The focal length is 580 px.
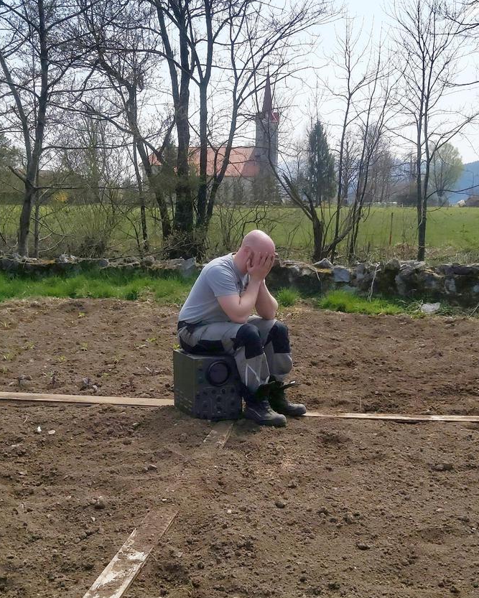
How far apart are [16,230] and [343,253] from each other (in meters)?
7.73

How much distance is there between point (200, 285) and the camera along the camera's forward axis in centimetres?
395

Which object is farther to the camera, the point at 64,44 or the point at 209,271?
the point at 64,44

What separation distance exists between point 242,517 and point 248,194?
1102 centimetres

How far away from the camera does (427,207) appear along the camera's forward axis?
13.1 meters

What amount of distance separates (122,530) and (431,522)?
142 centimetres

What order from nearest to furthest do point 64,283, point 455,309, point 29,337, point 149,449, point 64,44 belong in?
point 149,449
point 29,337
point 455,309
point 64,283
point 64,44

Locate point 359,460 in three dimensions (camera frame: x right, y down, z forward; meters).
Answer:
(0.70, 0.94, 3.38)

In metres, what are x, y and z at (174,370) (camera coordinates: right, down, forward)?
(-0.45, 0.49, 4.02)

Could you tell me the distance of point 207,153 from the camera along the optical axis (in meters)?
13.2

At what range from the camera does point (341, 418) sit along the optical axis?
4.06 meters

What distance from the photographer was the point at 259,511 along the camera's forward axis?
2751 mm

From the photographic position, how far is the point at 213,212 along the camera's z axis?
13373 mm

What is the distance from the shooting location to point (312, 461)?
3333mm

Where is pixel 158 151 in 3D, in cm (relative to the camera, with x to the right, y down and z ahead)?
(-174, -318, 1254)

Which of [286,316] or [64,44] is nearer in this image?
[286,316]

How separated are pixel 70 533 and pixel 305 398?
2.34 m

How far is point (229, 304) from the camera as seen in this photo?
12.1 ft

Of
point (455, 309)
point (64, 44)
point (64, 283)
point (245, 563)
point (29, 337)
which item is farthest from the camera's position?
point (64, 44)

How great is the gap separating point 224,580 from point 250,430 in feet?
5.04

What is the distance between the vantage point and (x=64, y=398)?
445 centimetres

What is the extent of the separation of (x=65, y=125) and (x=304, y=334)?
7099 millimetres
